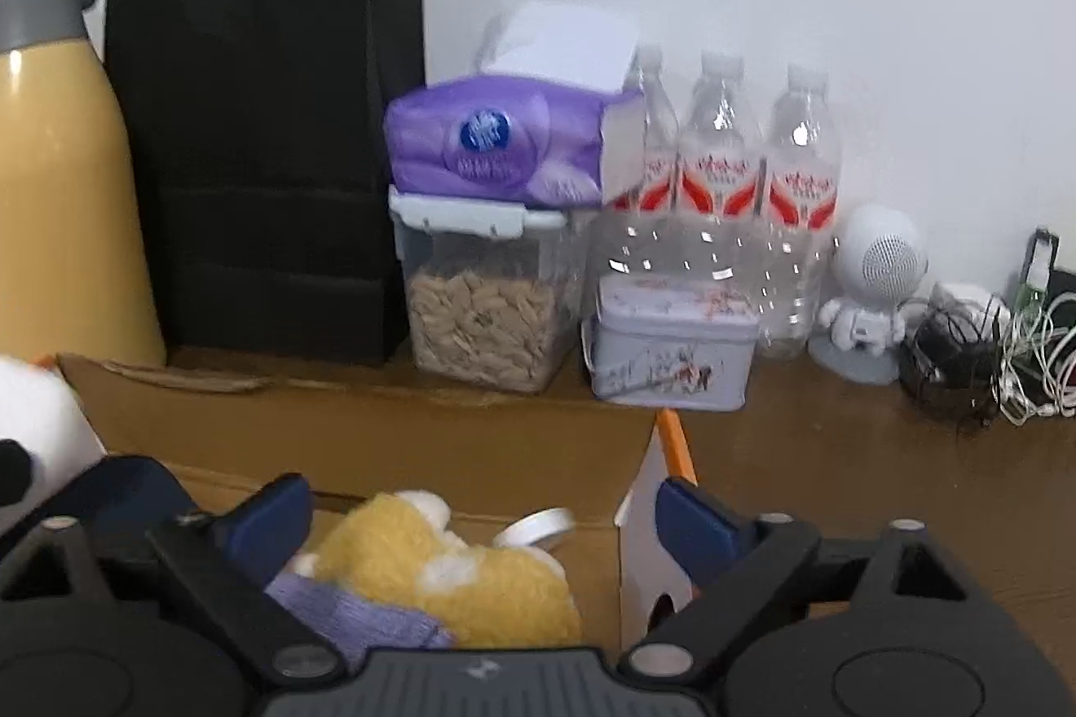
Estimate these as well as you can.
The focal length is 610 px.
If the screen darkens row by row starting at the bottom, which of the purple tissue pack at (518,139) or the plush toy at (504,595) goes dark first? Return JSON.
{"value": "the plush toy"}

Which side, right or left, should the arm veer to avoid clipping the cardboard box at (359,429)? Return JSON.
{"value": "right"}

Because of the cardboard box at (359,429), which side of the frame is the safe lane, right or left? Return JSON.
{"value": "right"}

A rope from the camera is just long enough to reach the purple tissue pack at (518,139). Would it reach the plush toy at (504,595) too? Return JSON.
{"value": "yes"}

